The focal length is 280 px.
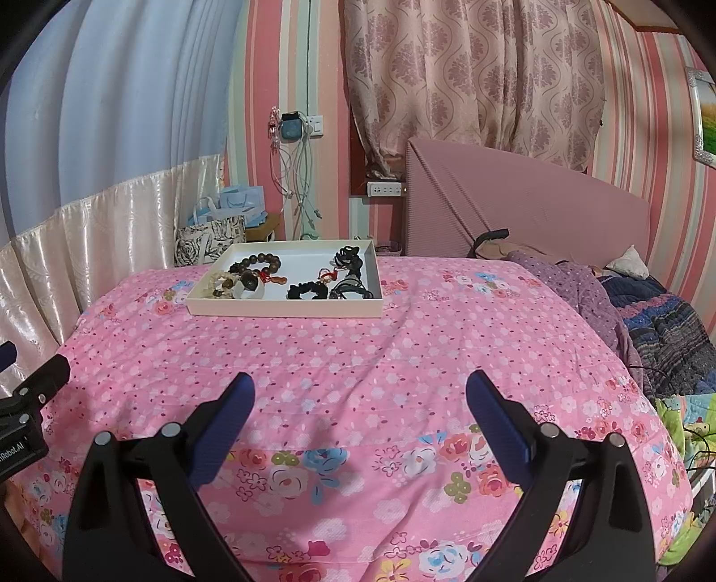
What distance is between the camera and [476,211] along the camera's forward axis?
1.08 metres

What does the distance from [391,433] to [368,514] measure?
9.1cm

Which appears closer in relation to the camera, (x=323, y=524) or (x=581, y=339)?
(x=323, y=524)

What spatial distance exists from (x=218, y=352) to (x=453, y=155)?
1.10 meters

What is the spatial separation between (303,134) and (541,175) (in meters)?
1.12

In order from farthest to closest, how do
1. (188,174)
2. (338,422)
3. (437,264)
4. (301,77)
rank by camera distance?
(301,77), (188,174), (437,264), (338,422)

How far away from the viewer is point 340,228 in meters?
1.22

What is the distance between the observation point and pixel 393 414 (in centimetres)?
27.5

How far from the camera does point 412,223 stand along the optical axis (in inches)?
42.42

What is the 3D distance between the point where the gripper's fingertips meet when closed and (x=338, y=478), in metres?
0.15

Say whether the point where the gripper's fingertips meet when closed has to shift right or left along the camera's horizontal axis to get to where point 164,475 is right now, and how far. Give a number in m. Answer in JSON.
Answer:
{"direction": "left", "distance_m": 0.048}

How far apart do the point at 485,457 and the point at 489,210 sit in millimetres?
1106

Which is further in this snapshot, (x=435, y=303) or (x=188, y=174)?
(x=188, y=174)

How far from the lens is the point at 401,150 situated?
106.8 centimetres

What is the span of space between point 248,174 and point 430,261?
36.22 inches

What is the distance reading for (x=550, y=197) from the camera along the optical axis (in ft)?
3.52

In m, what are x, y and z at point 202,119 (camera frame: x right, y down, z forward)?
(-0.622, -0.692, 0.809)

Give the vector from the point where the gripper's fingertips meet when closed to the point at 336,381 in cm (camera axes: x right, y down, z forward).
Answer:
(-2.7, 6.8, 18.6)

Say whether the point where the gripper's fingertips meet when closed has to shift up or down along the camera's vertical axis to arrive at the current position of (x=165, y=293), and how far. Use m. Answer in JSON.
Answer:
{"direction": "up", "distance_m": 0.035}

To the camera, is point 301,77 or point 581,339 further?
point 301,77

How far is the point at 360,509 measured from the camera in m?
0.18

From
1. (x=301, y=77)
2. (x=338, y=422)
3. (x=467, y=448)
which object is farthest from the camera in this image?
(x=301, y=77)

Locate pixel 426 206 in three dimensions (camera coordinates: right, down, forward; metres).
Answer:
(0.272, -0.351, 1.057)

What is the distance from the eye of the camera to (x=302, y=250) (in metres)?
0.61

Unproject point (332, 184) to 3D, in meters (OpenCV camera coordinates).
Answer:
(-0.114, -0.467, 1.117)

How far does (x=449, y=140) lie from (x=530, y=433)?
1.25 m

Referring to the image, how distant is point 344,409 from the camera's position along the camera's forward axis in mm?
277
